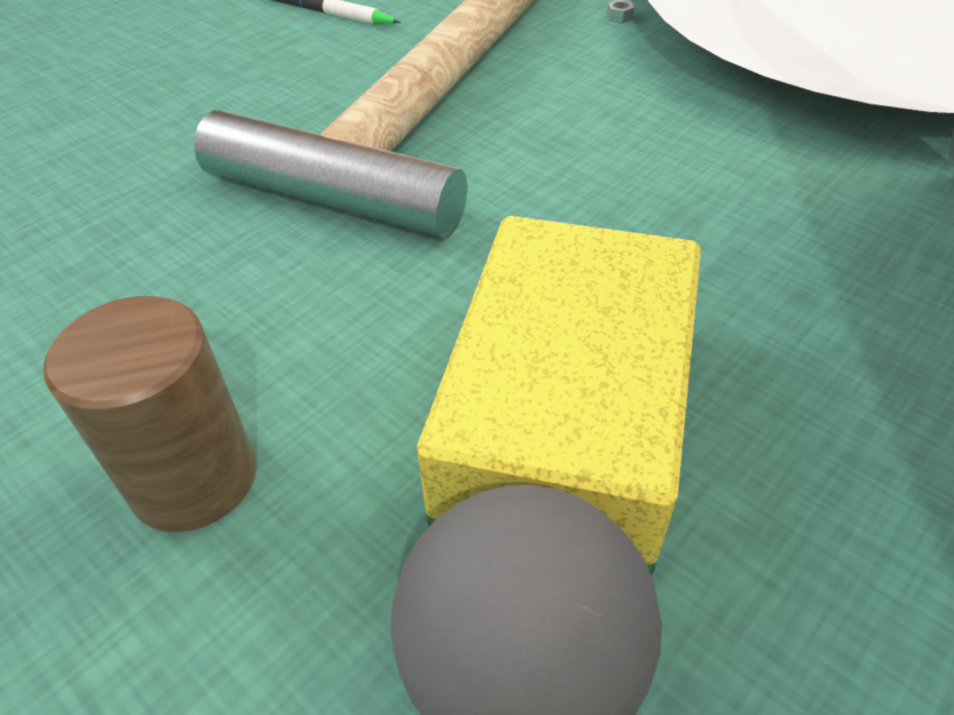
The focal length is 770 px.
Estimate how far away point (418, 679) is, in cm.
14.5
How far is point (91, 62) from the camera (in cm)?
40.0
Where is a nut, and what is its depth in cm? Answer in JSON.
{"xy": [620, 11], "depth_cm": 41.1}
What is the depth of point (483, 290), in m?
0.219
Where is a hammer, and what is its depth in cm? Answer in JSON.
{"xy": [371, 122], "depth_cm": 31.0}
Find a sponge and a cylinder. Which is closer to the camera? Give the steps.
Sponge: pixel (570, 375), depth ≈ 19.6 cm
Cylinder: pixel (154, 411), depth ≈ 17.6 cm
Compare the depths: 17.6 < 19.6
Answer: cylinder
